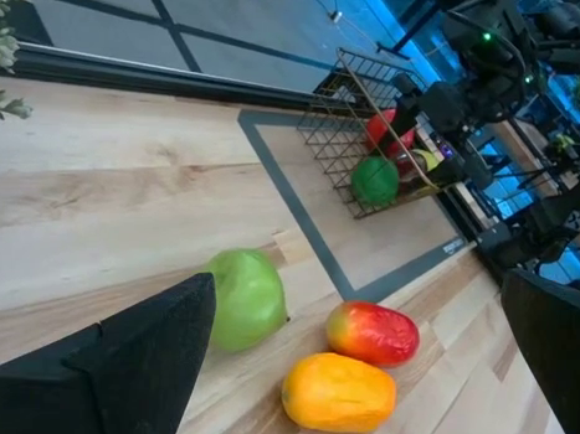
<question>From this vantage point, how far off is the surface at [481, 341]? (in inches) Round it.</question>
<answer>23</answer>
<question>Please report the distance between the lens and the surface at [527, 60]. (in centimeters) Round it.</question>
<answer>42</answer>
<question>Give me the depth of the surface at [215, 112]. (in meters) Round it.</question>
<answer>0.49</answer>
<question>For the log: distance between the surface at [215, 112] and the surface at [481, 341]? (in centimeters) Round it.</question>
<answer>50</answer>
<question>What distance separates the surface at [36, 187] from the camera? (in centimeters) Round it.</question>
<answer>31</answer>
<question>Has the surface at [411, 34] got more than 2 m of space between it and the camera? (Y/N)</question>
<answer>Y</answer>
